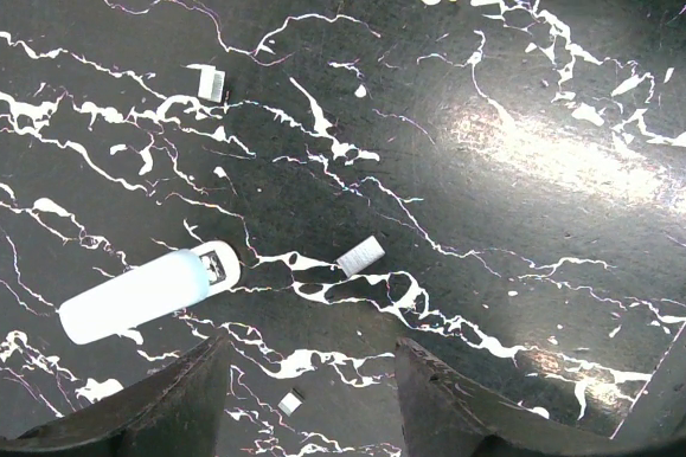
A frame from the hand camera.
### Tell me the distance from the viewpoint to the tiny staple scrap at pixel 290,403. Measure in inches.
about 11.2 inches

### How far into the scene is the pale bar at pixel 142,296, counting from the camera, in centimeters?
about 23.5 centimeters

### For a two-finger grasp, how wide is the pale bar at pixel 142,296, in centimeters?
about 2.8 centimeters

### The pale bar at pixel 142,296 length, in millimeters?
about 108 millimeters

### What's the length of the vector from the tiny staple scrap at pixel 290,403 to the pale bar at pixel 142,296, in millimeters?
about 111 millimeters

